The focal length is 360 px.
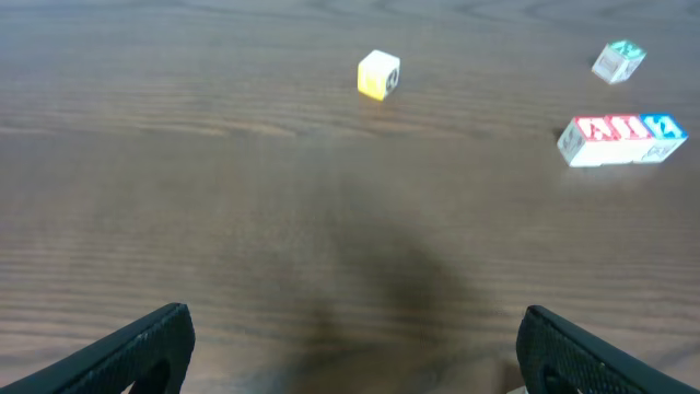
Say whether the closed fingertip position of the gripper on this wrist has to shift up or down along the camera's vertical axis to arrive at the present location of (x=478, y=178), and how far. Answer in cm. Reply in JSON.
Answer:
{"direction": "up", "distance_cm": 5.0}

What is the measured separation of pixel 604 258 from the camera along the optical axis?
0.26 m

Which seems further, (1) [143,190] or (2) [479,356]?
(1) [143,190]

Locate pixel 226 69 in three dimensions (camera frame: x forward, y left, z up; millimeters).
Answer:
(376, 134, 136)

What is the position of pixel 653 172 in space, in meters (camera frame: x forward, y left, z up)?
(0.309, -0.265, 0.022)

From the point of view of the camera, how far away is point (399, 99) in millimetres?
356

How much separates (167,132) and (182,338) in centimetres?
27.4

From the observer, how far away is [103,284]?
233mm

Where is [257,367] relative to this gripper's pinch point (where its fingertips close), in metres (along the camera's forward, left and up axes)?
(0.111, 0.055, -0.065)

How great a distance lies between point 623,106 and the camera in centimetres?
36.2

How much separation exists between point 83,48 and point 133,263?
0.30 m

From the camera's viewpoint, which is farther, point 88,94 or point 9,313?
point 88,94

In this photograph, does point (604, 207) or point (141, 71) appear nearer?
point (604, 207)

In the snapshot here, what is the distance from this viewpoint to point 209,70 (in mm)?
374

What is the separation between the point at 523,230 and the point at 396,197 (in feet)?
0.33

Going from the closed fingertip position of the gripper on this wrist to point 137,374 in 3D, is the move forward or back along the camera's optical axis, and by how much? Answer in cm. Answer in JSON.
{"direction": "back", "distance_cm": 2.2}

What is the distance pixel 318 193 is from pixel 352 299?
9.0 cm

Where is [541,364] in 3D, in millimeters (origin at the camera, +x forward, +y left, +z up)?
(84, -45, -40)

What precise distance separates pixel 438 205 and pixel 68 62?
0.41m

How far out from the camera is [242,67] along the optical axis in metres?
0.38

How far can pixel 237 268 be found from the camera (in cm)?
24.3

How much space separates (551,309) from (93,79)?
0.46 metres

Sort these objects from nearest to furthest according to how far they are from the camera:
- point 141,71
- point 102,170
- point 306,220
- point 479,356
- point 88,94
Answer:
1. point 479,356
2. point 306,220
3. point 102,170
4. point 88,94
5. point 141,71

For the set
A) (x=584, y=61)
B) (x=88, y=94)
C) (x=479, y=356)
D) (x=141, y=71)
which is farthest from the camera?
(x=584, y=61)

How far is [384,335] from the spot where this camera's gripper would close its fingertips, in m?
0.14

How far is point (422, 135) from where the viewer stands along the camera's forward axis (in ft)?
1.07

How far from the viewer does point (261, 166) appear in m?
0.30
